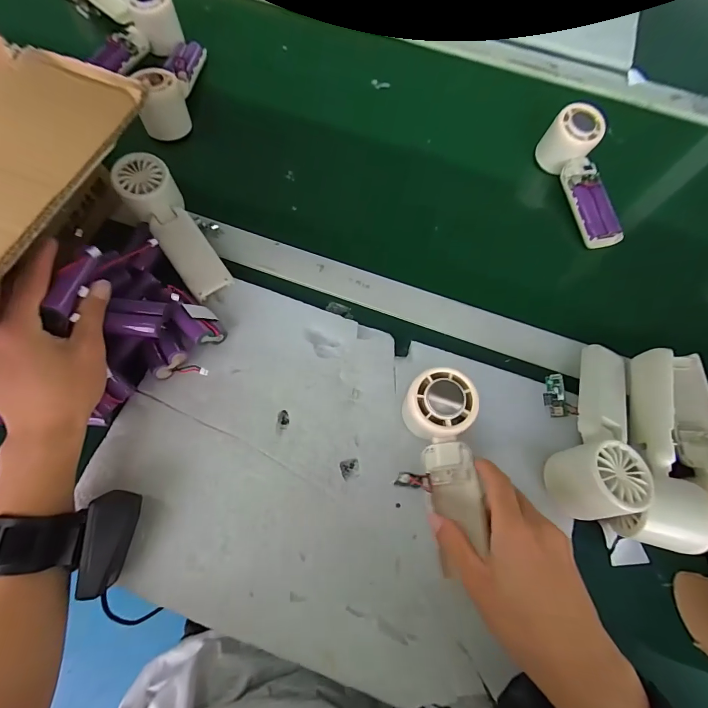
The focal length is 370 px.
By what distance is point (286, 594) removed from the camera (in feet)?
0.965

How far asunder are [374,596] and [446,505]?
9.1 centimetres

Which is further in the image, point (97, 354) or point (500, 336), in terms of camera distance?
point (500, 336)

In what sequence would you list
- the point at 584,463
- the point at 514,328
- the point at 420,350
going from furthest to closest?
the point at 514,328
the point at 420,350
the point at 584,463

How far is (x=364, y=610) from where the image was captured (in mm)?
291

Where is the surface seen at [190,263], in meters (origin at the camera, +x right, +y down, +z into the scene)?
(-0.165, -0.092, 0.377)

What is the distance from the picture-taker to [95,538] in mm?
270

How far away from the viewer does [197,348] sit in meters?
0.353

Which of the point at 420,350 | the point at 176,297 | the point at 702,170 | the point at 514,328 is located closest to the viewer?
the point at 176,297

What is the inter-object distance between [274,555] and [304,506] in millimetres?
43

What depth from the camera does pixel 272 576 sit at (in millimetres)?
299

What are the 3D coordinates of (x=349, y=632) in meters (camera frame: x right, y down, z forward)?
(-0.003, 0.213, 0.285)

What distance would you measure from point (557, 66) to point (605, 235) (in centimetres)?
29.6

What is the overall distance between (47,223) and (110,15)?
535mm

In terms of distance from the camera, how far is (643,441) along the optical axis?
319mm

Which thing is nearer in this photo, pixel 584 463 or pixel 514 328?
pixel 584 463

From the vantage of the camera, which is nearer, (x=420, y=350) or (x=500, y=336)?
(x=420, y=350)

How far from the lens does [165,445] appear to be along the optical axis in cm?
32.9

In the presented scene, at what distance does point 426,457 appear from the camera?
1.006 ft

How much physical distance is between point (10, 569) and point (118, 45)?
59.7 cm

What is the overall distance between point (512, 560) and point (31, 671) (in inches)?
12.76

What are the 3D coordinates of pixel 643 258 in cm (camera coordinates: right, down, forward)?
(49.3, -16.2, 63.5)

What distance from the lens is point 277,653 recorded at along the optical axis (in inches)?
11.03
